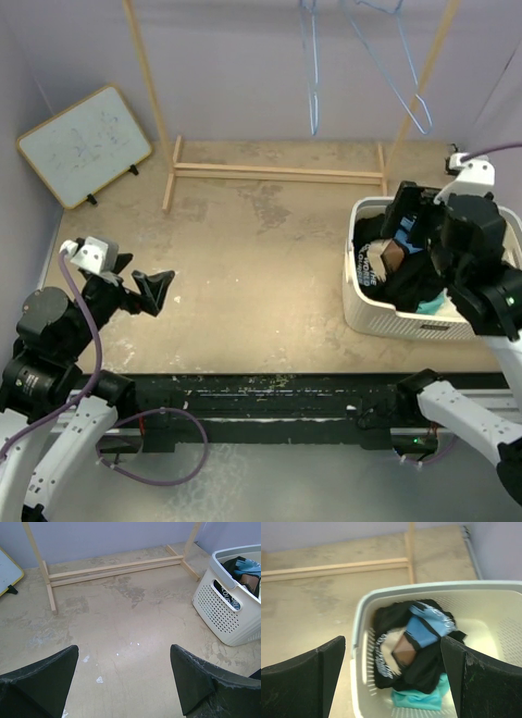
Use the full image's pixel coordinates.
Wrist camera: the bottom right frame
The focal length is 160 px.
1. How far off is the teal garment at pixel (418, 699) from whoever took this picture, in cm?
36.7
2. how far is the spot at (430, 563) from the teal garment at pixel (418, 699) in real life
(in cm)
45.0
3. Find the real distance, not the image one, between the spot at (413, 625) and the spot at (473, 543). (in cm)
49.9
